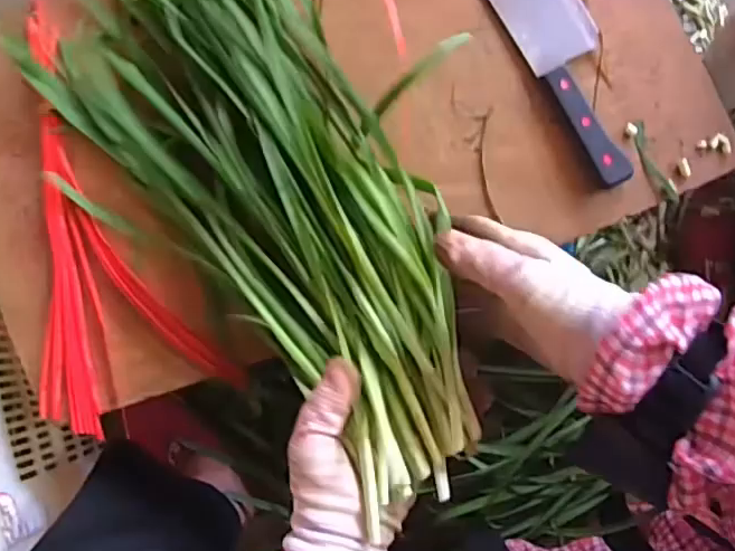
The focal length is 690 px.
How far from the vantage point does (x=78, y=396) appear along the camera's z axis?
1.617 ft

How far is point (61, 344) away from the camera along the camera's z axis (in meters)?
0.495

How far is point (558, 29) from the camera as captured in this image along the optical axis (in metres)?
0.499

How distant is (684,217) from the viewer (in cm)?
75.2

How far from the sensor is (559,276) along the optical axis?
36.3cm

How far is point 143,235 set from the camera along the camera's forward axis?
1.648 feet

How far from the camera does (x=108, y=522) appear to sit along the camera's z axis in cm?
47.8

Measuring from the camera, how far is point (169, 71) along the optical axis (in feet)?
1.598

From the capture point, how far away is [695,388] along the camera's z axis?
0.332m
